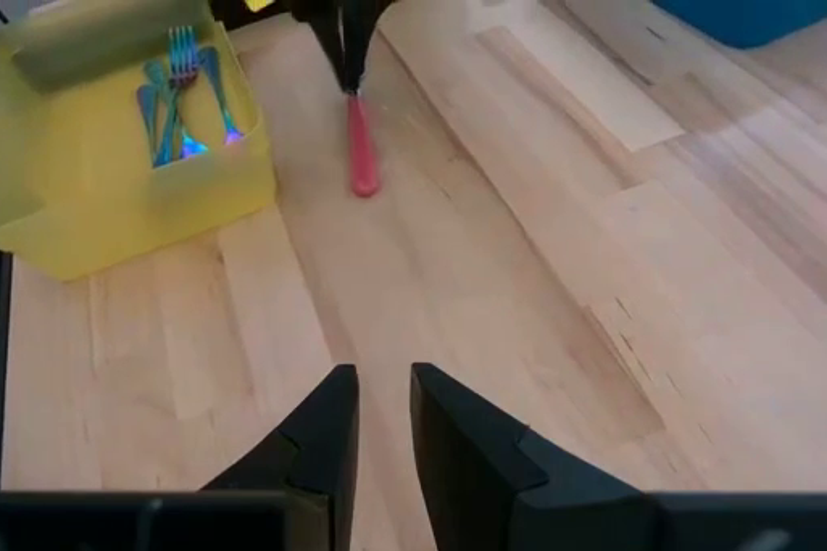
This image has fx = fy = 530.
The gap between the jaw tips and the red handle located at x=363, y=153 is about 295 millimeters.
